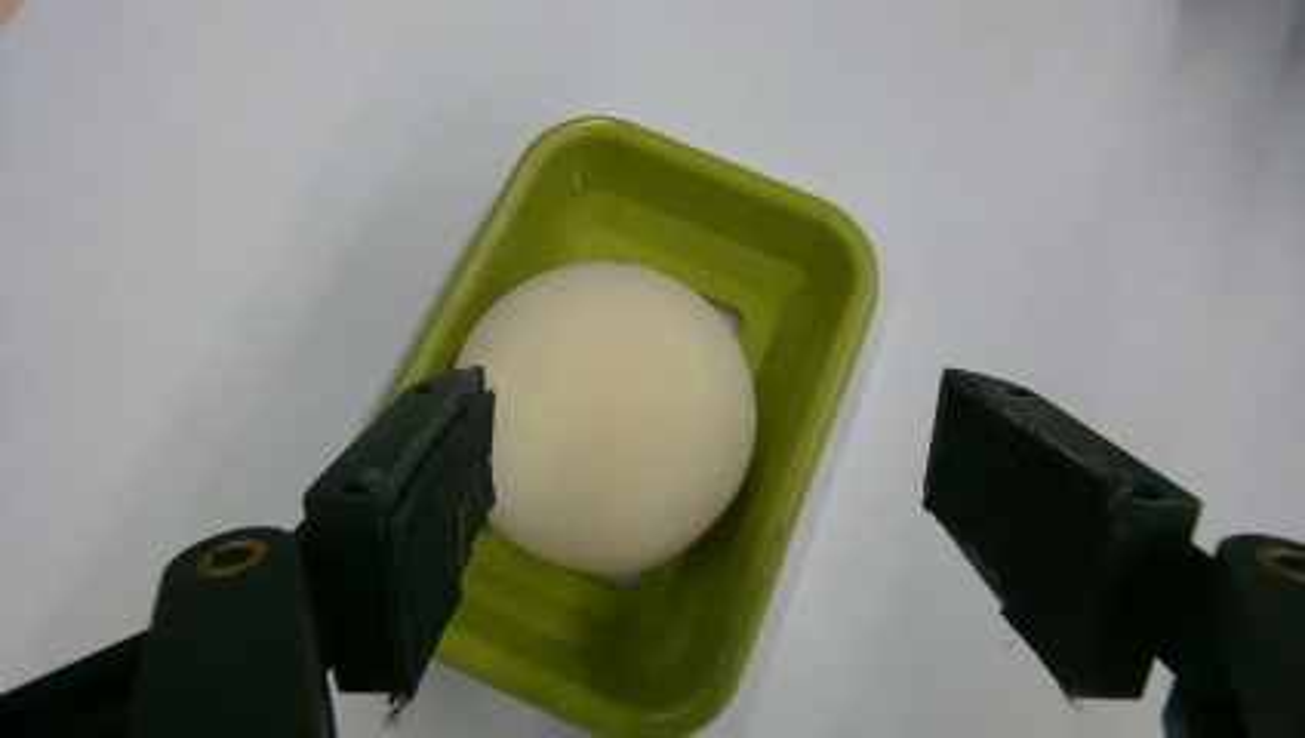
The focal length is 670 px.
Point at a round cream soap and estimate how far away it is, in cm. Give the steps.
Position in the image: (604, 349)
Opposite edges: (585, 266), (643, 565)
Apparent size = √((643 - 585)² + (565 - 266)²) = 305 px
True size ≈ 6.4 cm
Distance = focal length · true size / apparent size = 670 · 6.4 / 305 = 14.1 cm
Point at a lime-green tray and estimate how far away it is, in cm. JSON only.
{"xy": [623, 656], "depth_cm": 15.2}
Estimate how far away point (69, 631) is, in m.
0.161
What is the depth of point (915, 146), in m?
0.212
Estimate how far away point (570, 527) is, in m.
0.132
